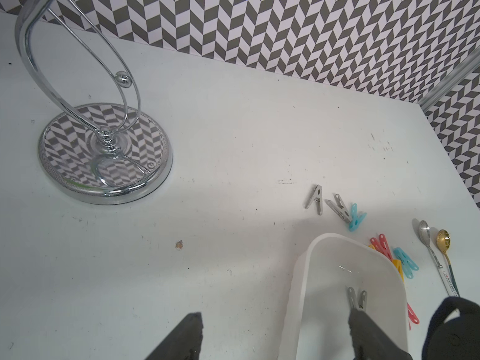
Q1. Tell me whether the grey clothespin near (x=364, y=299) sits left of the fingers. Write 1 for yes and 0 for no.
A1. 0

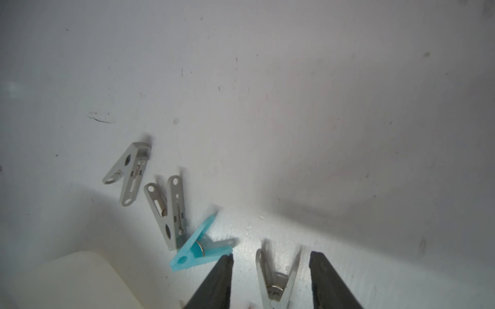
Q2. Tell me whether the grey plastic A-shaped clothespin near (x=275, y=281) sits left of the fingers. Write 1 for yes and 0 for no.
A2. 0

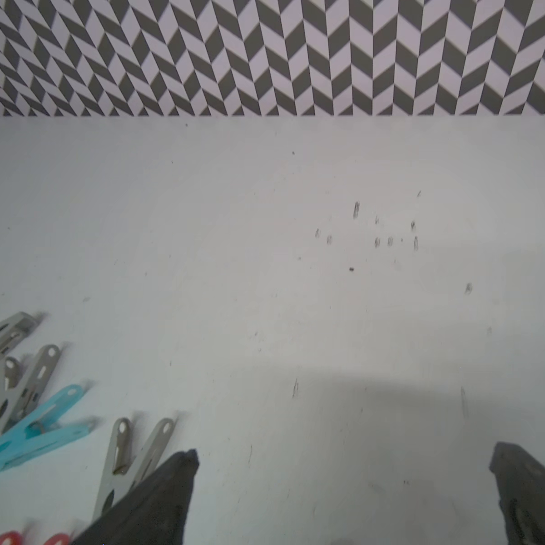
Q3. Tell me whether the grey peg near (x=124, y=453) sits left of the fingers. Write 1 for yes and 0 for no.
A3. 1

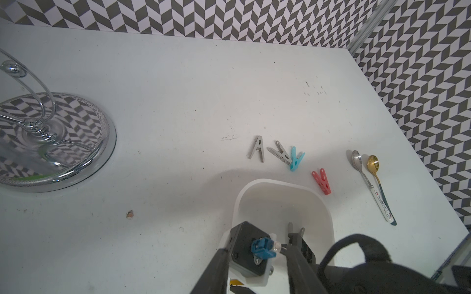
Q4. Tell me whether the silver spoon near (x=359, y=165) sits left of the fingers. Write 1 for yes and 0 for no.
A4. 0

